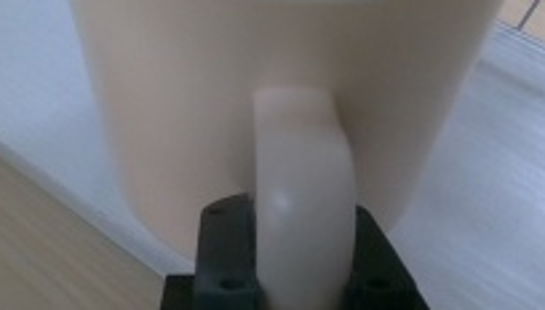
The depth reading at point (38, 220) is 168 mm.
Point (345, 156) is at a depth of 76 mm.
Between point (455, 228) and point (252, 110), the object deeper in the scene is point (455, 228).
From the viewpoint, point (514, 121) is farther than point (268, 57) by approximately 121 mm.
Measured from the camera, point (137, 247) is 158 mm away.
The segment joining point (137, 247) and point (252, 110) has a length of 84 mm.
